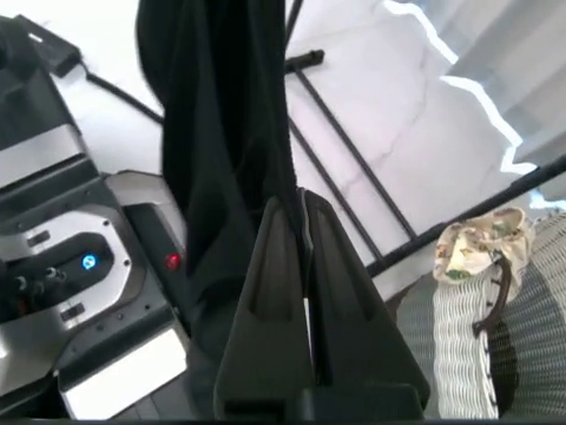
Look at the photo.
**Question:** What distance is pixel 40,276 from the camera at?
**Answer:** That's 45.3 cm.

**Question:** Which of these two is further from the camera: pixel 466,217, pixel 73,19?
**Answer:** That would be pixel 73,19.

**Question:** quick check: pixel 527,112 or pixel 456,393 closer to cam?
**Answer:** That's pixel 456,393.

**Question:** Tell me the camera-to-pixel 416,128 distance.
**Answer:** About 135.8 cm from the camera.

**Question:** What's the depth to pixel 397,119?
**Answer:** 135.1 cm or so.

